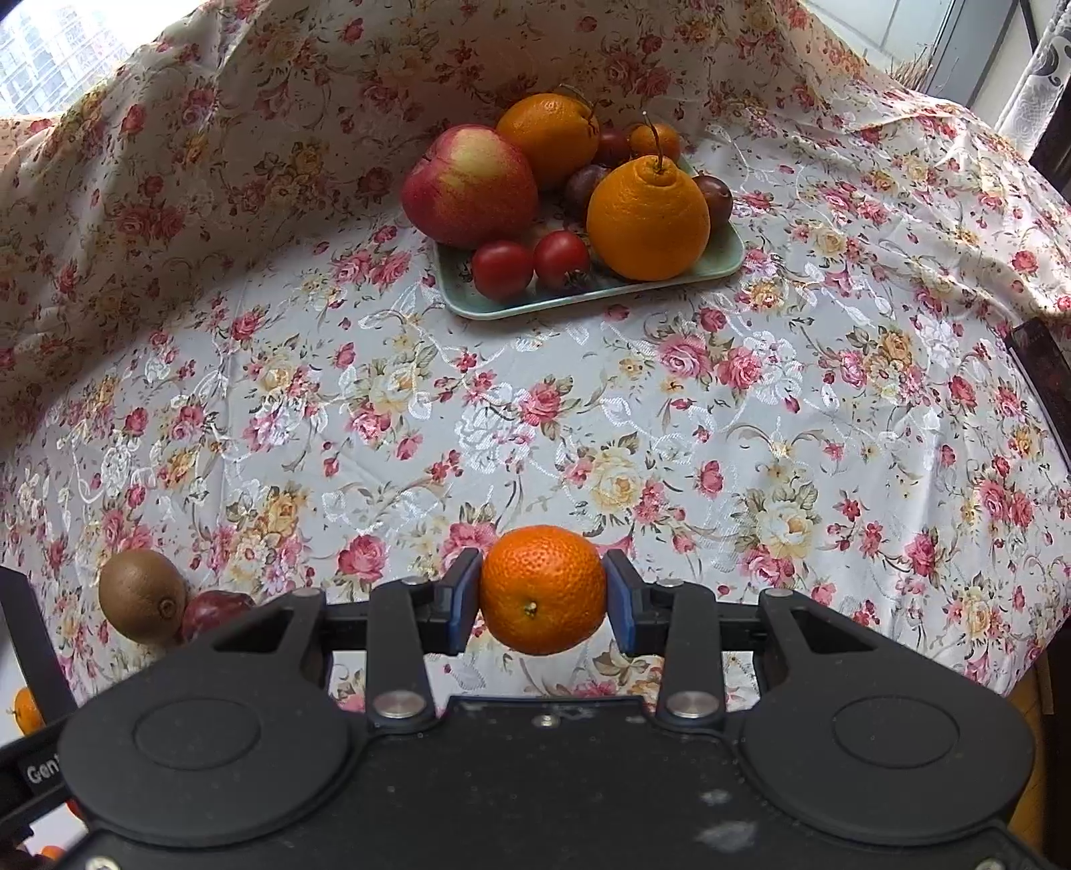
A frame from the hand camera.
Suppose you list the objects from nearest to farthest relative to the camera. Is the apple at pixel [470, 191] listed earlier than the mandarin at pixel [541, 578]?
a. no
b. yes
a
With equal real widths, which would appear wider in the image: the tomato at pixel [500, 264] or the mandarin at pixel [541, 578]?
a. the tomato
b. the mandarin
b
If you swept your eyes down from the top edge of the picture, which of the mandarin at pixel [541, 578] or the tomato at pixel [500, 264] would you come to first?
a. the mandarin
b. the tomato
b
